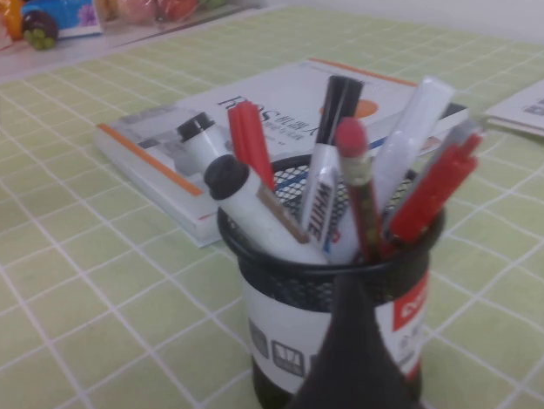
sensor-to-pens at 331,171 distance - 24 cm
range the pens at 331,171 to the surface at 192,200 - 16 cm
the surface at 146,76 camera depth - 73 cm
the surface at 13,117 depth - 63 cm
